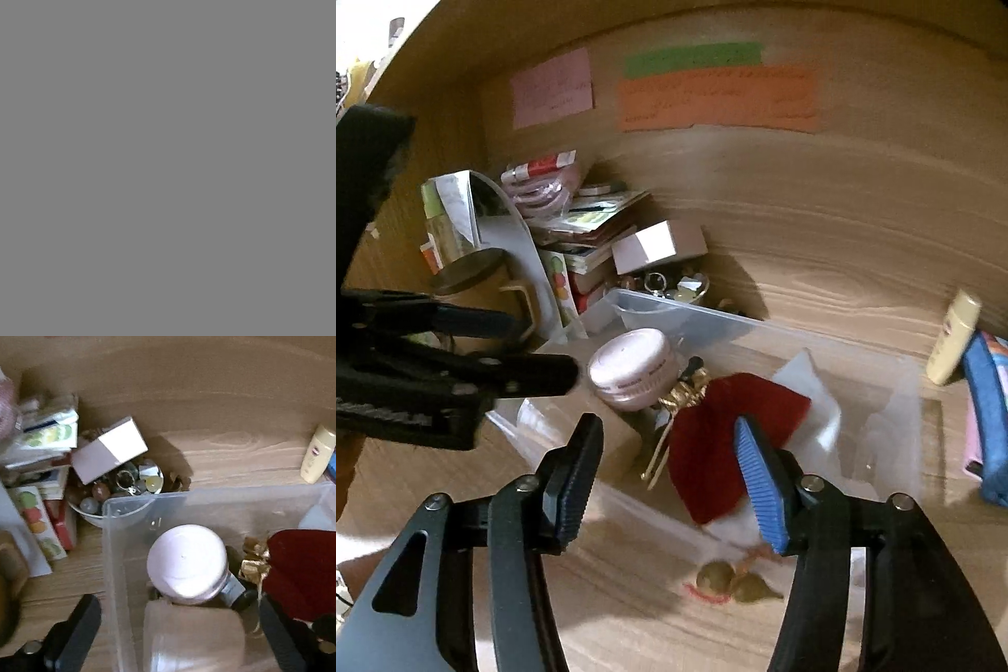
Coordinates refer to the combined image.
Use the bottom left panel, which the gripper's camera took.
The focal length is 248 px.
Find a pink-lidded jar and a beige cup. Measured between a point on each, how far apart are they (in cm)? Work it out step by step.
Pink-lidded jar: pixel (187, 561), depth ≈ 17.7 cm
Beige cup: pixel (192, 642), depth ≈ 14.7 cm
Gap across the image ≈ 4.9 cm
Depth gap = 17.7 - 14.7 = 3.0 cm
Total distance = √(gap across the image² + depth gap²) = √(4.9² + 3.0²) = 5.7 cm
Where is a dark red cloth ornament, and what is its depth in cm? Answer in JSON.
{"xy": [305, 574], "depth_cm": 17.3}
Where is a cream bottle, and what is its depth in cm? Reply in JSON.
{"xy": [319, 454], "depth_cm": 32.0}
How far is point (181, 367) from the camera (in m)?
0.21
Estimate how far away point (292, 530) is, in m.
0.19
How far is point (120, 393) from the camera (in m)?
0.21
